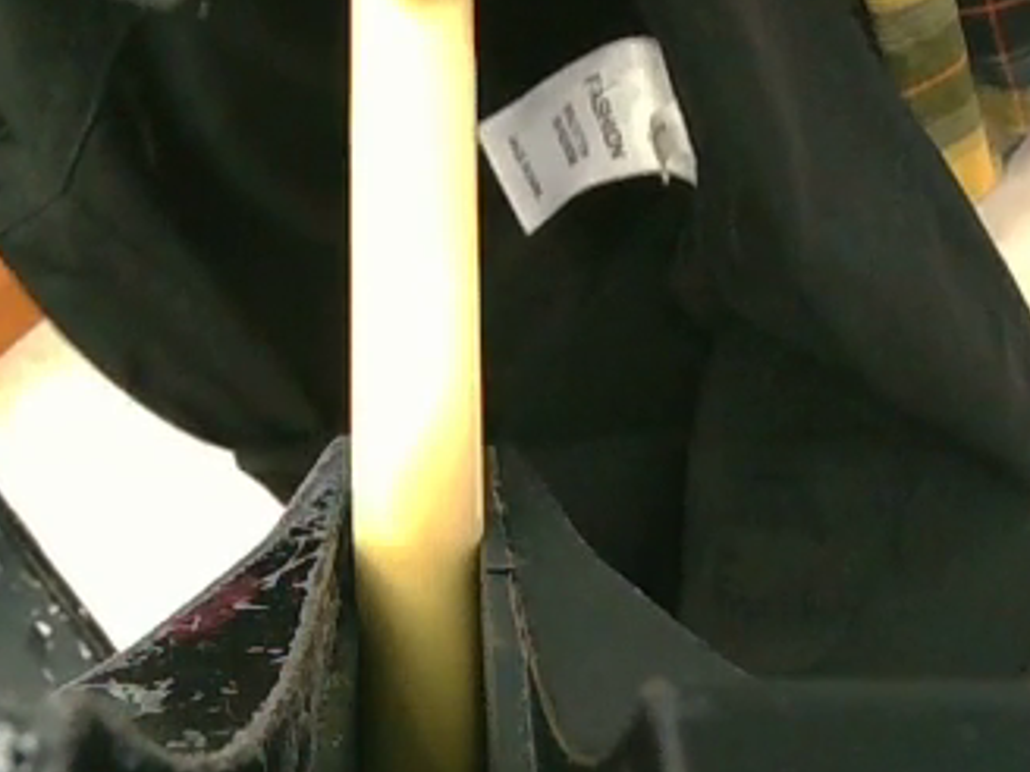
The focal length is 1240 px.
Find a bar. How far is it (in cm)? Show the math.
Location: (416, 265)
Edges: (349, 295), (478, 294)
Size in pixels = sqrt((478 - 349)^2 + (295 - 294)^2) = 129 px
True size: about 1.1 cm
Depth = focal length * true size / size in pixels = 1240 * 1.1 / 129 = 10.6 cm
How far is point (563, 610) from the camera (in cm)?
9.5
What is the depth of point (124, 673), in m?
0.08
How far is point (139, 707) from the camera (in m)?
0.07
